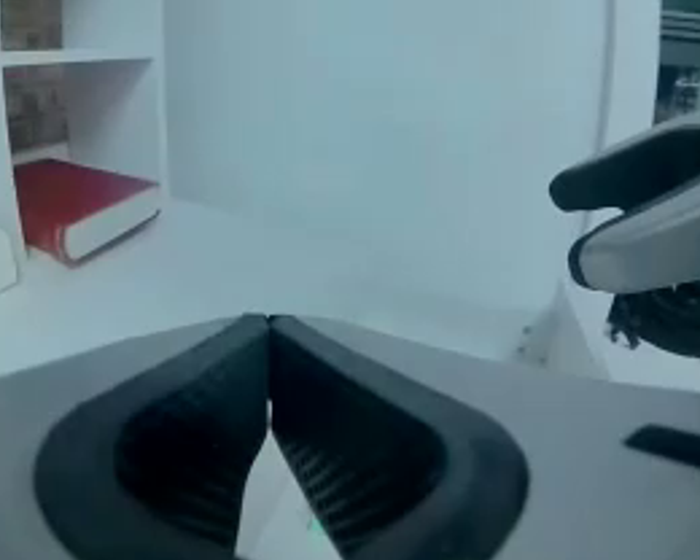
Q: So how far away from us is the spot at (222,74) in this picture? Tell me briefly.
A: The distance from the camera to the spot at (222,74) is 31.1 inches.
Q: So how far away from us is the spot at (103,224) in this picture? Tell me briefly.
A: The distance from the camera to the spot at (103,224) is 17.4 inches.
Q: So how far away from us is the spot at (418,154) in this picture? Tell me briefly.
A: The distance from the camera to the spot at (418,154) is 31.5 inches.
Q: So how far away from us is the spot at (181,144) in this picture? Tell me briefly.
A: The distance from the camera to the spot at (181,144) is 35.8 inches.
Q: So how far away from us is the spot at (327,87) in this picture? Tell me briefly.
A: The distance from the camera to the spot at (327,87) is 29.9 inches.
